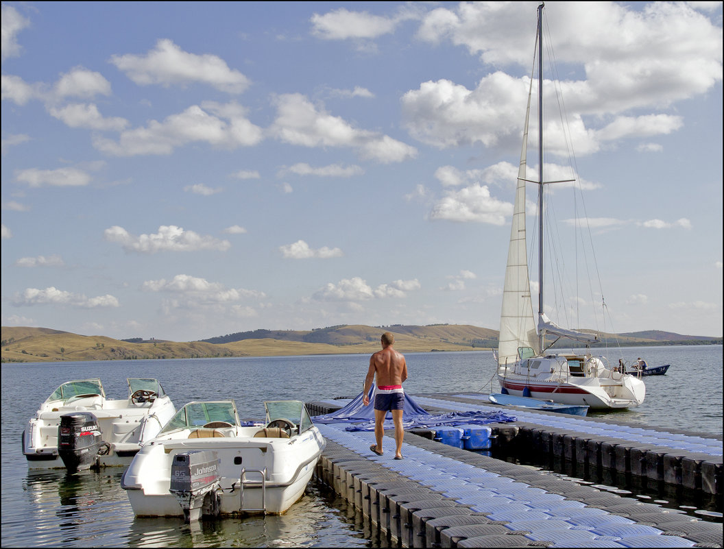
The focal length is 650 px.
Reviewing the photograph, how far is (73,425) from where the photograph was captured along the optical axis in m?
14.6

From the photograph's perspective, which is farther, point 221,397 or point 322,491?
point 221,397

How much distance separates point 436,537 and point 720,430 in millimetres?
20828

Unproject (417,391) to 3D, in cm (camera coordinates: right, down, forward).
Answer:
(433, 908, 5003)

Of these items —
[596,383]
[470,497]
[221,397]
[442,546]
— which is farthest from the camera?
[221,397]

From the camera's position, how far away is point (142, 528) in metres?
10.3

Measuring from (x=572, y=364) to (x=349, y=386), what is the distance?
2973 centimetres

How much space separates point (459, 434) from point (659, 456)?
229 inches

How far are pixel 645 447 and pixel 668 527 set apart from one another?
696cm

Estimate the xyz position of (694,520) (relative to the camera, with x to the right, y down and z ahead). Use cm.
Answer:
(412, 306, 802)

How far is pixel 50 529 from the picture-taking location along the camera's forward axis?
11.2m

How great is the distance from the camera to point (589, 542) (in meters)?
7.12

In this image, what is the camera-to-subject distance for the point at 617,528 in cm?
760

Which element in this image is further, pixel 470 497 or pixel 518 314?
pixel 518 314

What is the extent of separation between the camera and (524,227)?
39.2 m

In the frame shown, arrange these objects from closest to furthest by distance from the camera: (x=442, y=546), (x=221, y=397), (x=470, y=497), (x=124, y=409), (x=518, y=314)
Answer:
(x=442, y=546)
(x=470, y=497)
(x=124, y=409)
(x=518, y=314)
(x=221, y=397)

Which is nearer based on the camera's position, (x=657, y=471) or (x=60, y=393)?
(x=657, y=471)

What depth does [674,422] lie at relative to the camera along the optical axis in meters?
28.2

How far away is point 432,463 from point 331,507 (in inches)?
82.2

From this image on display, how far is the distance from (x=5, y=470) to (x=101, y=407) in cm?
280

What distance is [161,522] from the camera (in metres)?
10.2

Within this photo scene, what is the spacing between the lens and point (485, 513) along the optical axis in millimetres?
8469

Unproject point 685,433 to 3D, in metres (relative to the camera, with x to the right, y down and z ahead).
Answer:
(8.05, 3.96, 16.08)
